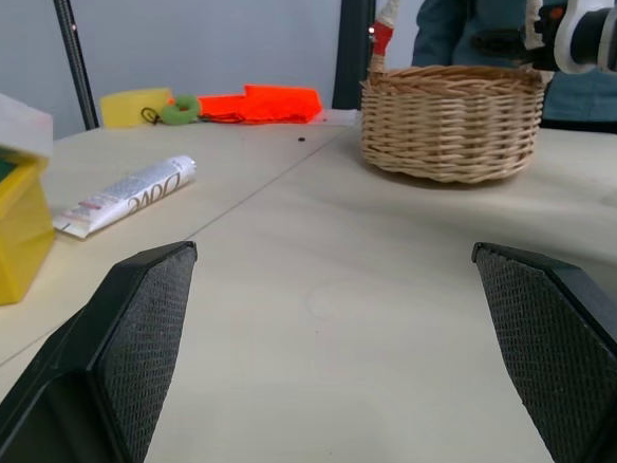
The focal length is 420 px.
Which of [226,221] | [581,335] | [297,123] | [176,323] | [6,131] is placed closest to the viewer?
[581,335]

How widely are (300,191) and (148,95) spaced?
444mm

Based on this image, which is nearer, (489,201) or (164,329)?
(164,329)

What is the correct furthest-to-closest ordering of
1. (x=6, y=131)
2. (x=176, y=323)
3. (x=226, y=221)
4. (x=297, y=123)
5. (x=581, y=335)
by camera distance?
(x=297, y=123) > (x=226, y=221) > (x=6, y=131) > (x=176, y=323) > (x=581, y=335)

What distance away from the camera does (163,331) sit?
0.079 m

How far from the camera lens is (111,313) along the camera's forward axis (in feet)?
0.211

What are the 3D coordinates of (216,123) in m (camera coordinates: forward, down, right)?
(0.734, -0.192, -0.164)

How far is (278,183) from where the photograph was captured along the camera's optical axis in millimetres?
459

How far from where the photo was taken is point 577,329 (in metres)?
0.065

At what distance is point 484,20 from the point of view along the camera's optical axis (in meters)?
0.762

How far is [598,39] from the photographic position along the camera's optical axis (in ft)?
1.108

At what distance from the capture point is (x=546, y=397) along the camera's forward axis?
7.2cm

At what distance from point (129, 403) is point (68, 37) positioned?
93.2 centimetres

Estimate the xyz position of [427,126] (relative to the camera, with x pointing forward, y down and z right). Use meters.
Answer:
(0.421, -0.106, 0.119)

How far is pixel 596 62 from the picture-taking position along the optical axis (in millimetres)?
351

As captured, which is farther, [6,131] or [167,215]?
[167,215]

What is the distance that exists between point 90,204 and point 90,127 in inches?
23.51

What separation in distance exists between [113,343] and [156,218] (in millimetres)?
345

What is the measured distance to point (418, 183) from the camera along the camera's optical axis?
1.508 feet

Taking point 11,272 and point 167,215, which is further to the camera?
point 167,215

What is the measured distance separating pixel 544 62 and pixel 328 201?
24.7cm

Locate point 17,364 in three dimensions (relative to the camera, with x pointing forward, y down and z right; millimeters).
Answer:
(224, 73, -160)
